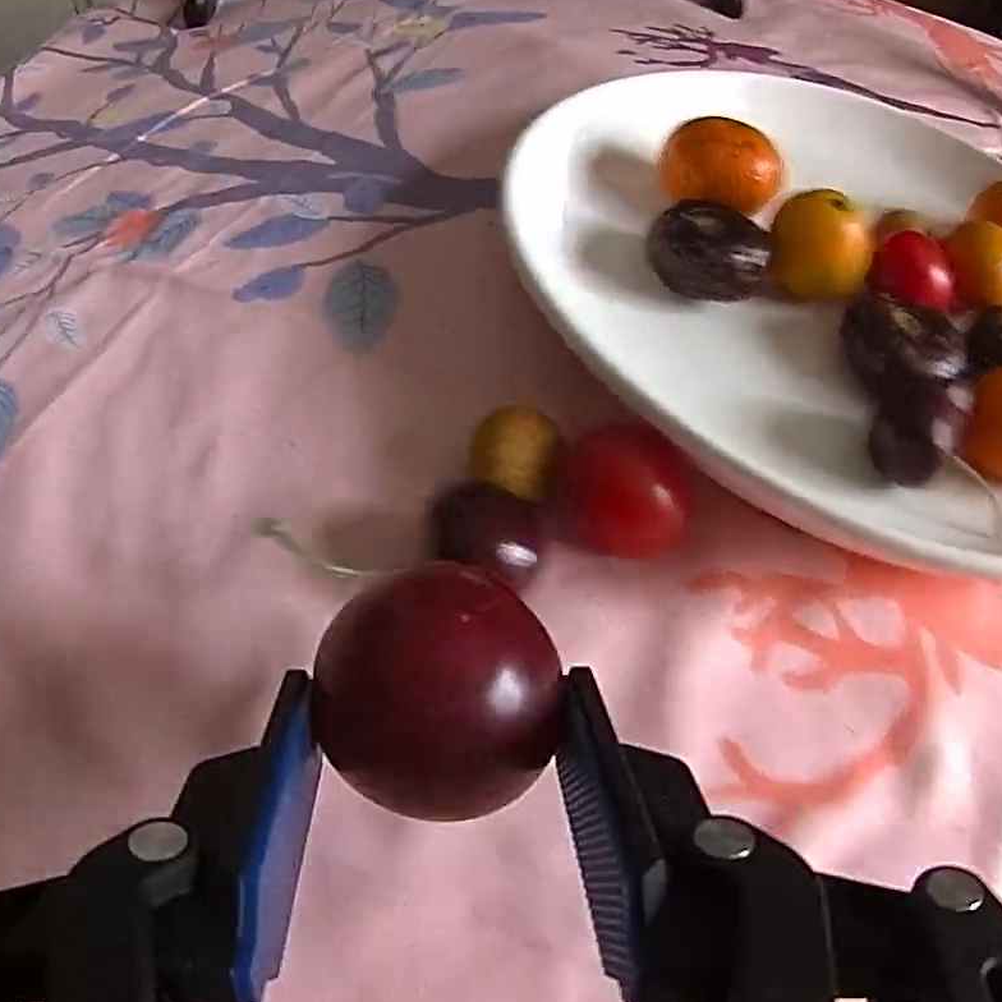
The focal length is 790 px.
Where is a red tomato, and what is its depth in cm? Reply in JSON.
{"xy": [621, 486], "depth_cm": 17.2}
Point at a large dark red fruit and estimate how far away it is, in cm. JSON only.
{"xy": [437, 676], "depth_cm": 10.5}
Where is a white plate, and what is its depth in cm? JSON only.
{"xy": [749, 382], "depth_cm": 21.4}
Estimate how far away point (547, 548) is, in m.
0.189
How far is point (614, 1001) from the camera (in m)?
0.126
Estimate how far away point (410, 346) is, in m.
0.234
